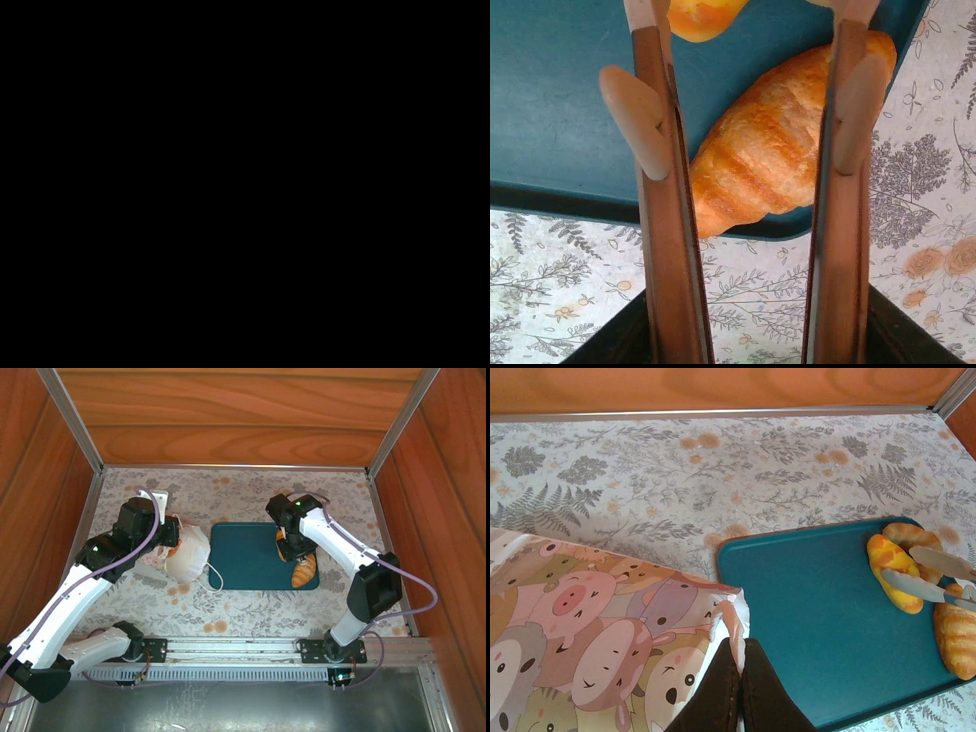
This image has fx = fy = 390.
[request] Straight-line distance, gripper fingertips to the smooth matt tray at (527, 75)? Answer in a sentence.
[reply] The gap between the jaw tips and the smooth matt tray at (527, 75) is about 5.9 inches.
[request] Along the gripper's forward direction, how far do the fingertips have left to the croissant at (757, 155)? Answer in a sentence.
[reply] Ignoring sideways offset, the croissant at (757, 155) is ahead of the fingertips along the approach axis by 3.4 inches.
